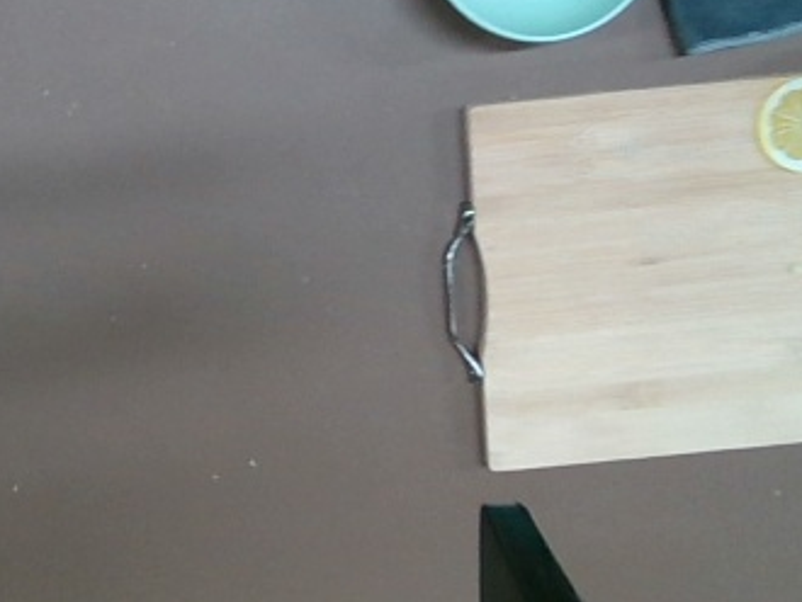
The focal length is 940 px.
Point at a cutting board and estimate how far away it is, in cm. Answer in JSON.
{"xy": [701, 263], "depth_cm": 58.1}
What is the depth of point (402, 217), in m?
0.58
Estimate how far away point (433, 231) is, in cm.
58.7
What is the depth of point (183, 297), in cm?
59.4
